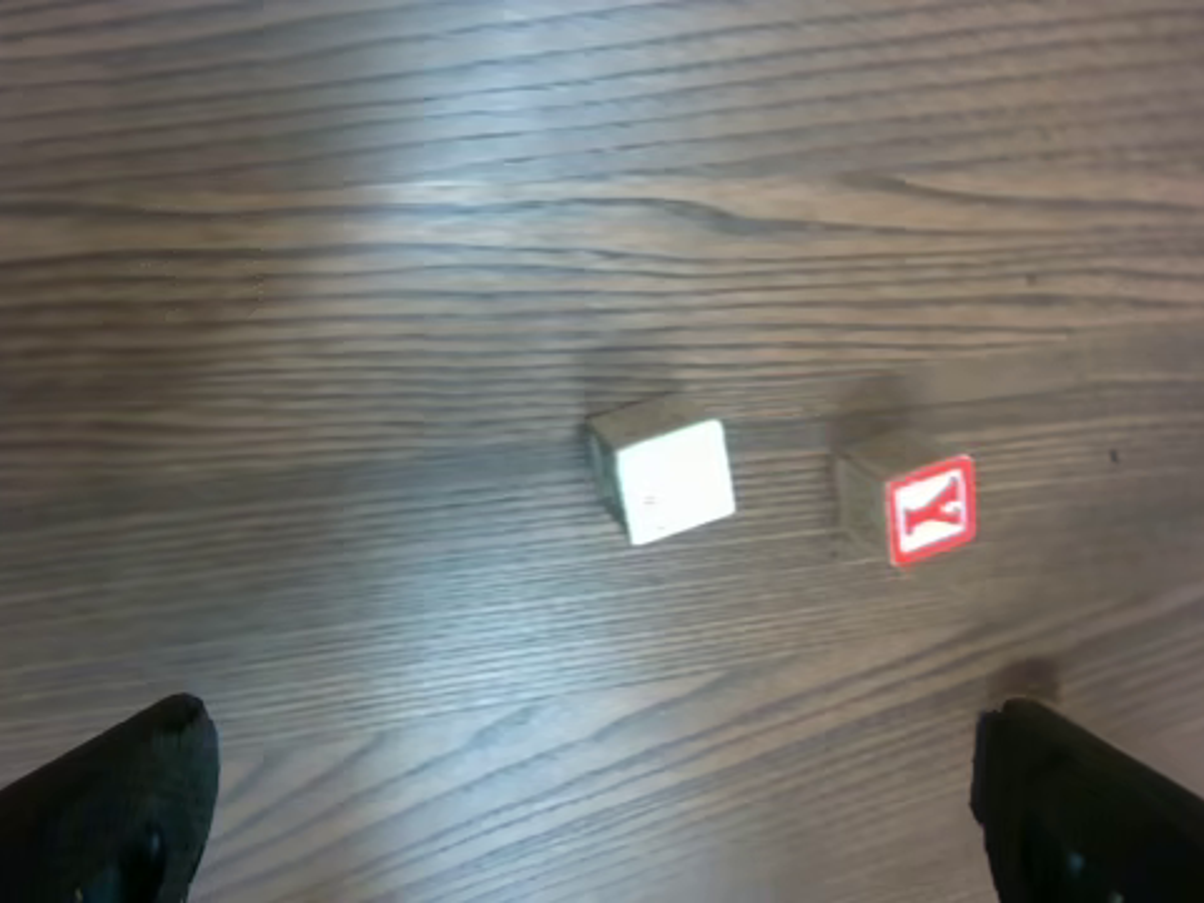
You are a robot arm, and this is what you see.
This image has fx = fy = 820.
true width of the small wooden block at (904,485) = 0.041 m.
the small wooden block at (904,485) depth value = 0.240 m.
